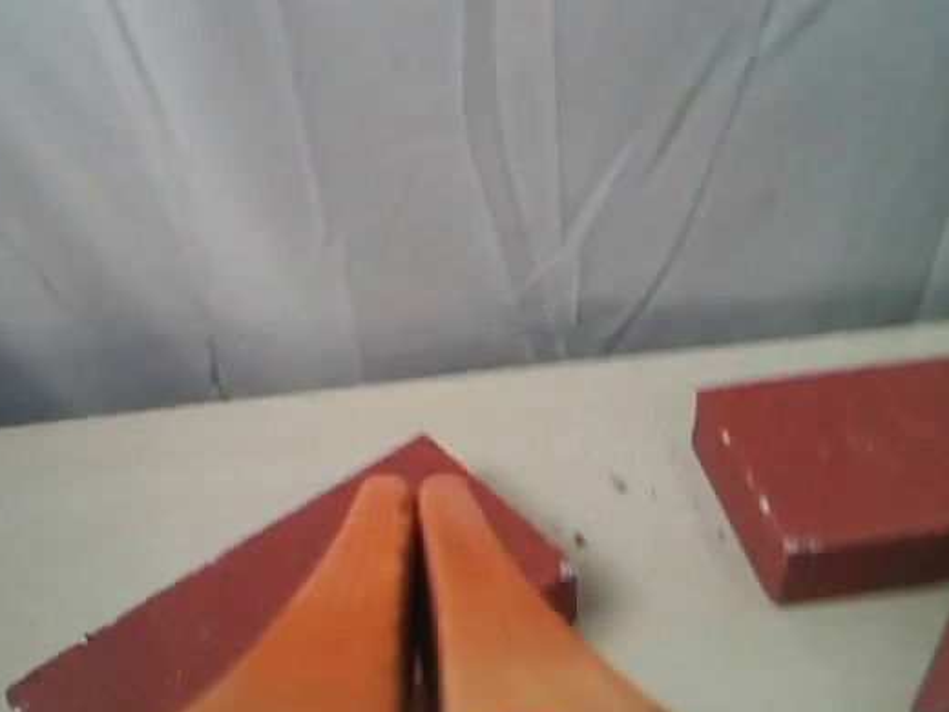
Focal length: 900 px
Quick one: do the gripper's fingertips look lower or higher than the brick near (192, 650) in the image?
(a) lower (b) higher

b

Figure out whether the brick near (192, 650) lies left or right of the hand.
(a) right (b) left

b

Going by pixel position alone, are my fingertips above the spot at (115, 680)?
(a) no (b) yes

b

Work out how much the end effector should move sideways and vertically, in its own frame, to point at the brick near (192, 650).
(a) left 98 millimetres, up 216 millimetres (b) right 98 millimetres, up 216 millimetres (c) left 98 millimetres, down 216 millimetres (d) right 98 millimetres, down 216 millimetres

c

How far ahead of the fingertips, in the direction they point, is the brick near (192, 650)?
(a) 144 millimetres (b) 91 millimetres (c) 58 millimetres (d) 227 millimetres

d

